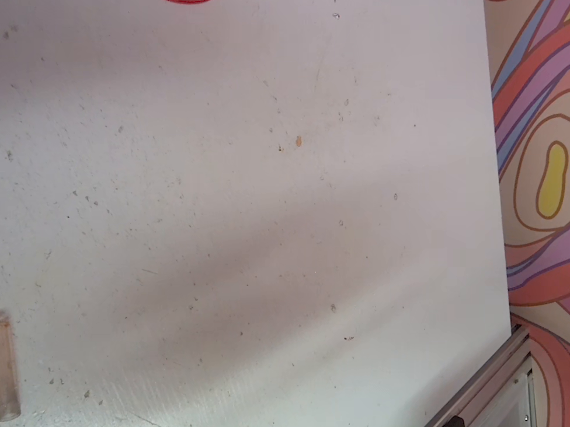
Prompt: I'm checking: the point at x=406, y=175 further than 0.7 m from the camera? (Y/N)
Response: N.

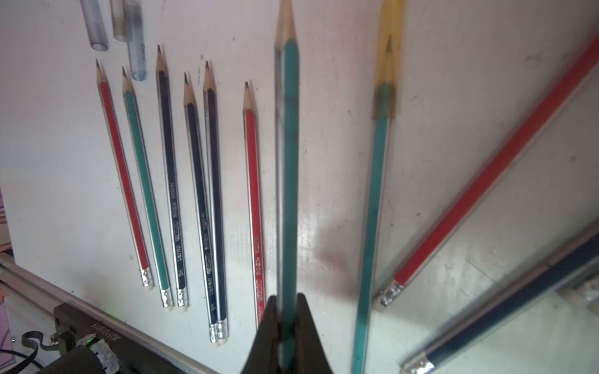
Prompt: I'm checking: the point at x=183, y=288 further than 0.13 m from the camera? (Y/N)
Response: Y.

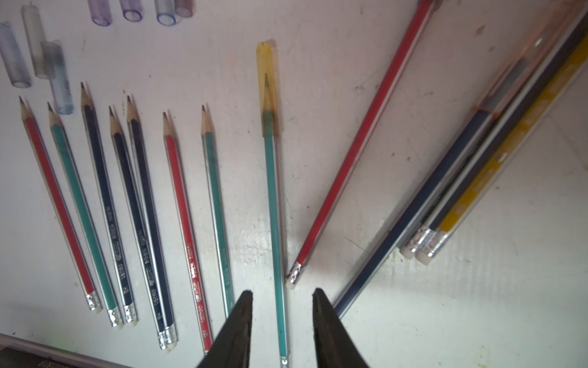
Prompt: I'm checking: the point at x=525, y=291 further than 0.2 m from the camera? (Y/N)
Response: N.

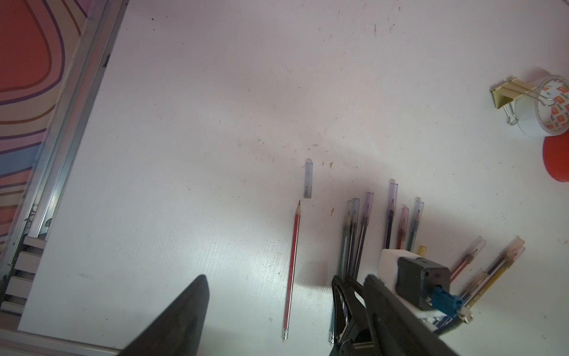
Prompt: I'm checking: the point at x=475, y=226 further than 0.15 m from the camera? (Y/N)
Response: Y.

